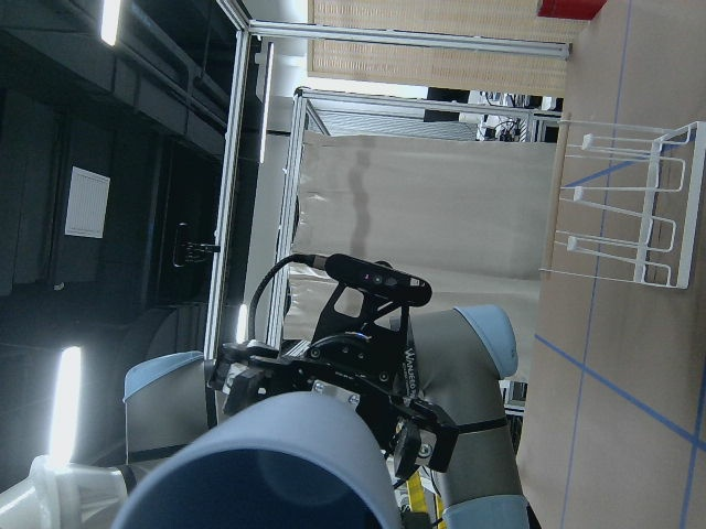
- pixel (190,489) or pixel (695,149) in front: Pixel (190,489).
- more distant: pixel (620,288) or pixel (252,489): Pixel (620,288).
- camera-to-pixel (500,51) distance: 54.6 inches.
